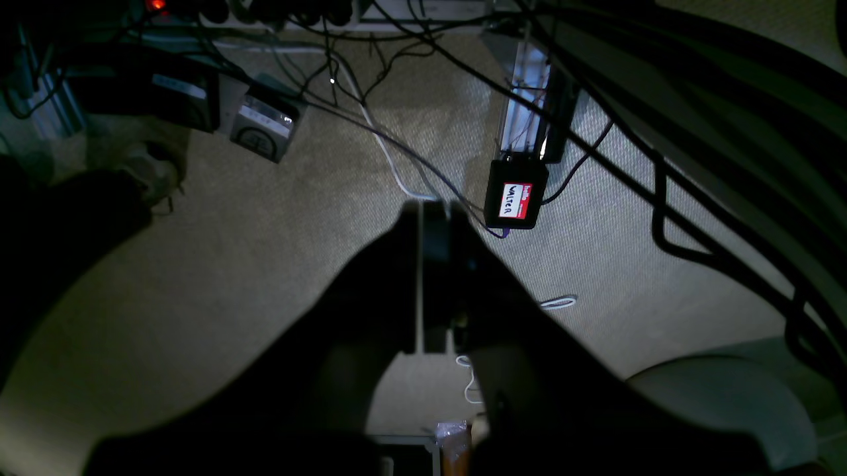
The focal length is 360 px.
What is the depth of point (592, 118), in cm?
62.0
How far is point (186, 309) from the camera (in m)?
0.887
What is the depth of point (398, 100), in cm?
59.6
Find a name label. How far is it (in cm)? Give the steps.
Position in the image: (516, 199)
Opposite edges: (512, 218), (518, 183)
Span in pixels = √((518 - 512)² + (218 - 183)²) = 36 px
True span ≈ 6.7 cm
Distance from the camera = focal length · true span / span in pixels = 360 · 6.7 / 36 = 67.0 cm
